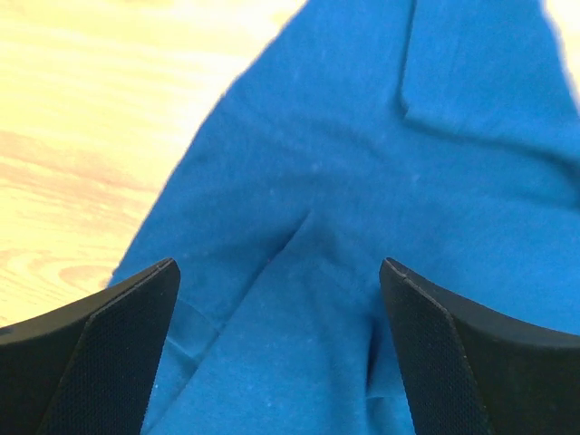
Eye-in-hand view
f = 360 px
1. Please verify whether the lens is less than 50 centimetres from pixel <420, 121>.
yes
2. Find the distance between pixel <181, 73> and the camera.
It's 19.3 centimetres away.
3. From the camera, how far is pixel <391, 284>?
I'd say 13.5 centimetres.
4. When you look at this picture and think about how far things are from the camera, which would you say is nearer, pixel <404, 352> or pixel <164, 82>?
Closer: pixel <404, 352>
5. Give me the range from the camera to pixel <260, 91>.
Looks like 18.9 centimetres.
